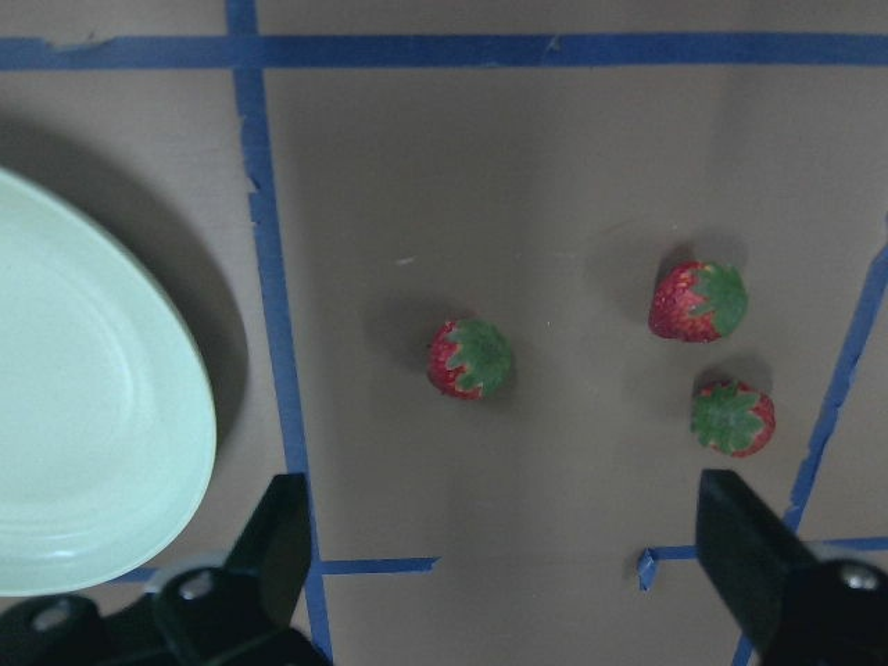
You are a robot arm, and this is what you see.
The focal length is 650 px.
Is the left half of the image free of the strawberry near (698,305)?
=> Yes
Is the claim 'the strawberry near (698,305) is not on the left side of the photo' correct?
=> Yes
